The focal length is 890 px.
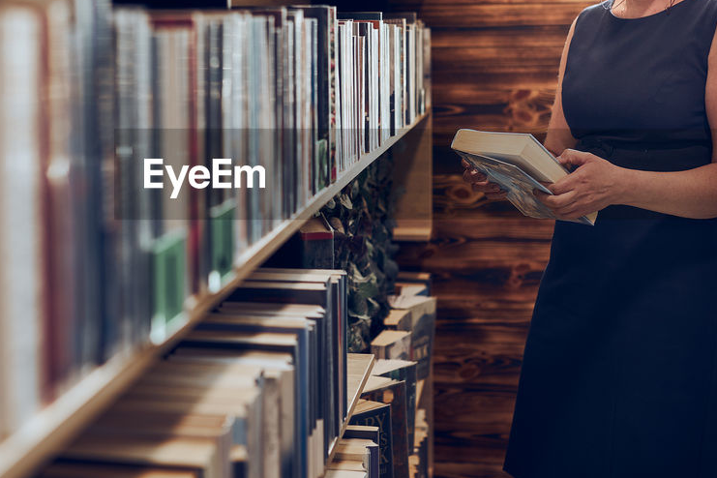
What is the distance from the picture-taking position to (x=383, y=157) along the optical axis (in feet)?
9.08

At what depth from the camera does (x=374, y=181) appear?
2.58 meters

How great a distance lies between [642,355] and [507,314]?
1289 millimetres

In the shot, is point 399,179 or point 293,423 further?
point 399,179

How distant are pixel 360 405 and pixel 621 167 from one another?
2.38 ft

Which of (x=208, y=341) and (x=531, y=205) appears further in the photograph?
(x=531, y=205)

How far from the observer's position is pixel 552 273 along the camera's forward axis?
187 centimetres

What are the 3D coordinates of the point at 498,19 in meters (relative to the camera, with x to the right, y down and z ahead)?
(0.45, -0.70, 2.86)

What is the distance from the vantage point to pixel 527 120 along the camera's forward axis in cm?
290

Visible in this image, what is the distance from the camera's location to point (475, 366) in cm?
303

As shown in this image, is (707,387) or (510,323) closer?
(707,387)

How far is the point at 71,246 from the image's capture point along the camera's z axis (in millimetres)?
508

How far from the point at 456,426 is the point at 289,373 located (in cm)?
218

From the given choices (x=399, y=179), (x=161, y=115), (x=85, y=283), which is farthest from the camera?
(x=399, y=179)

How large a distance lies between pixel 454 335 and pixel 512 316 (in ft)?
0.65

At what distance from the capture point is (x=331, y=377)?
1.22 metres

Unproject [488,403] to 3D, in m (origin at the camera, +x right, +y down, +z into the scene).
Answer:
(0.43, 0.54, 3.05)

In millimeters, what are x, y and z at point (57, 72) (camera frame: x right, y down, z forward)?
(-167, -93, 483)

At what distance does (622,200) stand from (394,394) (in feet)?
2.34

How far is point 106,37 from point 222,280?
292 mm

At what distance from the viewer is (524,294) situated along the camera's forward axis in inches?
118

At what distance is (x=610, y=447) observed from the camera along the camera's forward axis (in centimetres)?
176

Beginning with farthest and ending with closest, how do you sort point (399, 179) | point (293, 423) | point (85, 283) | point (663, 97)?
point (399, 179), point (663, 97), point (293, 423), point (85, 283)
